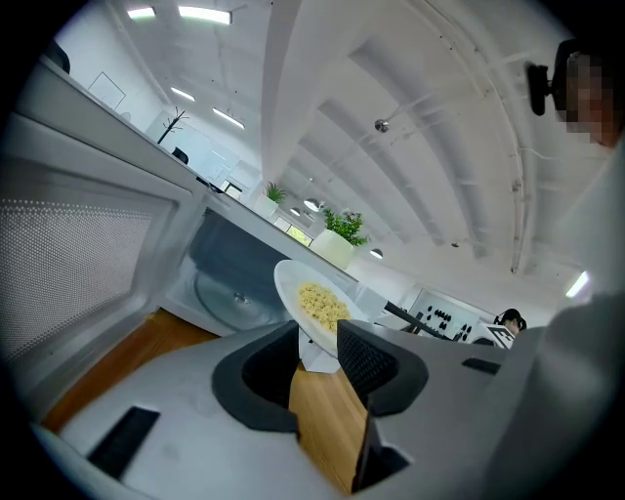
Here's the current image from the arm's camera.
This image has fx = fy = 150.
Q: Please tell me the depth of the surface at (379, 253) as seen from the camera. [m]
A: 5.092
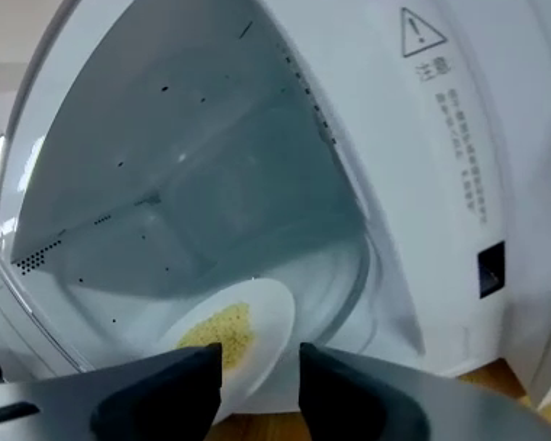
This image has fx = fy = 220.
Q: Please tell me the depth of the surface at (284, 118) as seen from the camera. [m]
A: 0.283
